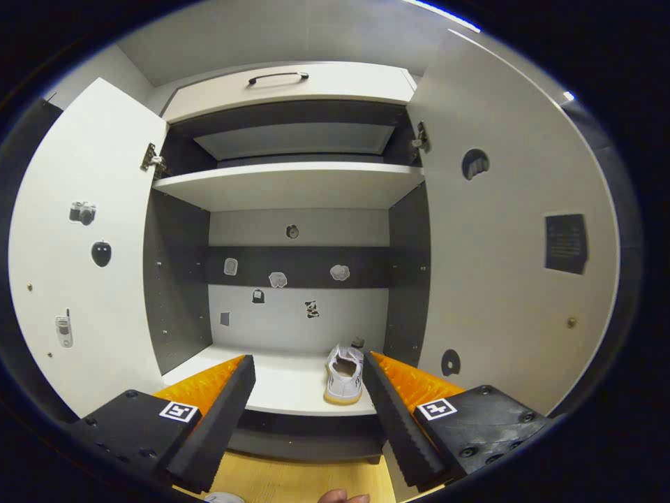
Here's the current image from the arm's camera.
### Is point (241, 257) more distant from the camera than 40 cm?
yes

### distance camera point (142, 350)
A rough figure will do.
24 cm, roughly.

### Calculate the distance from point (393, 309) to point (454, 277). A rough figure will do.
It's about 31 cm.

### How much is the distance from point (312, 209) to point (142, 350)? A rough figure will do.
Estimated: 55 cm.

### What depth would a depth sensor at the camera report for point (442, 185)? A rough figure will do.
That's 26 cm.

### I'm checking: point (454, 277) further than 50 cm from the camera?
no

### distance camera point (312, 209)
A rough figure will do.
Approximately 60 cm.

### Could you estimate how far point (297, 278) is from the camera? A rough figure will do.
Roughly 58 cm from the viewpoint.

